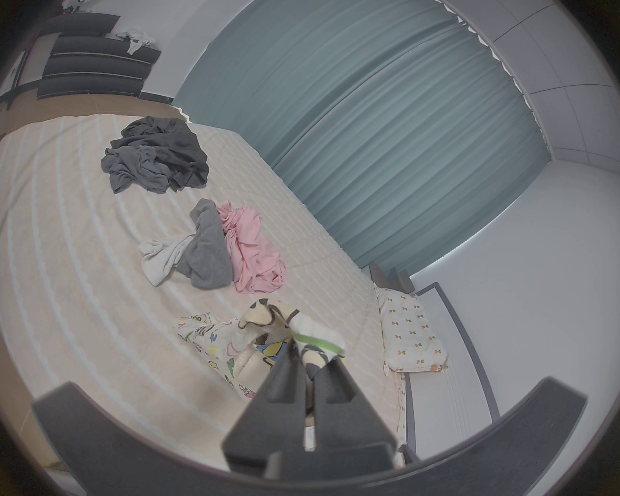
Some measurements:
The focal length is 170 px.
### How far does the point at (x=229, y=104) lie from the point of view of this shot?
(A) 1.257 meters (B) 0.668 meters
A

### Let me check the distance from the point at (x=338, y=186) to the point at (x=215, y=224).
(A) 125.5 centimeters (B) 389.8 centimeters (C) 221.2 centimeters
A

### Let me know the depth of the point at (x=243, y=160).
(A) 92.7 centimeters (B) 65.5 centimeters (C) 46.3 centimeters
A

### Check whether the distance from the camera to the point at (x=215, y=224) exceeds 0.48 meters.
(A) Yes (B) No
B

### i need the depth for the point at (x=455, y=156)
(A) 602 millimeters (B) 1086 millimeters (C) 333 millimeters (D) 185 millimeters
B

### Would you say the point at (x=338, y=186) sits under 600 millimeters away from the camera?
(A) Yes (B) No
B

